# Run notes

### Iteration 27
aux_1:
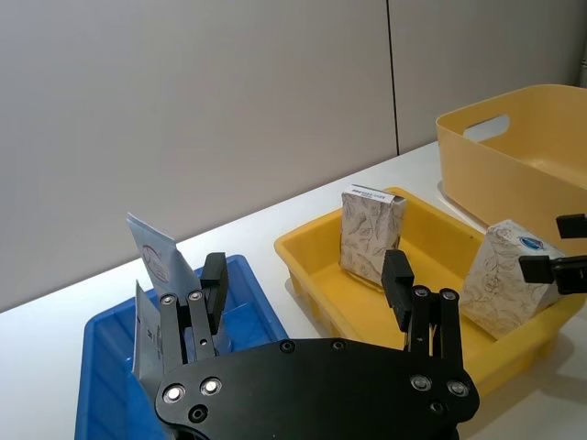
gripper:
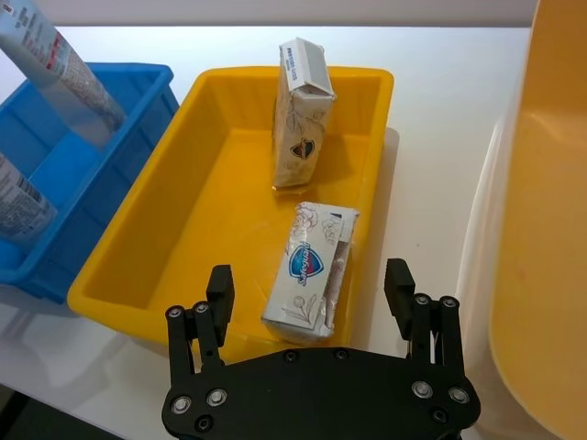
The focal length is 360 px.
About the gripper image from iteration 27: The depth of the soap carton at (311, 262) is seventeen centimetres.

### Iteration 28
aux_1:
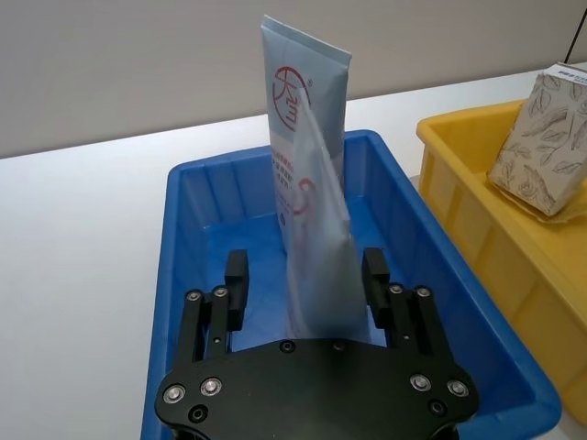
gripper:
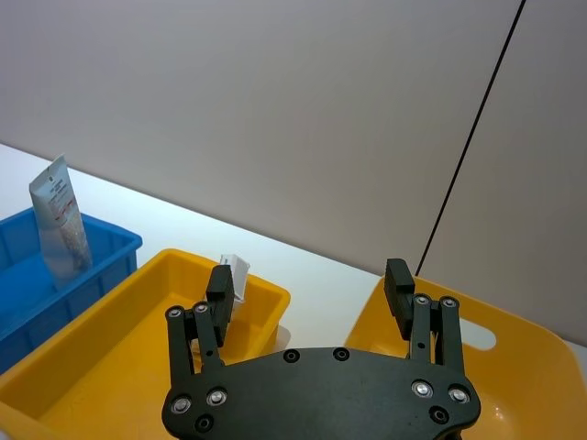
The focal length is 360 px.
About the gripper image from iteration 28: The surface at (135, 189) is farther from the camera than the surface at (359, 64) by twenty-five centimetres.
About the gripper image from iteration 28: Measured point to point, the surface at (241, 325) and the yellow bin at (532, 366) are thirty-four centimetres apart.
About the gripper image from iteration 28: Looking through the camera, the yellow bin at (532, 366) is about thirty-nine centimetres away.
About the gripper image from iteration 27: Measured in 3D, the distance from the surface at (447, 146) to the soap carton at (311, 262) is twenty-four centimetres.
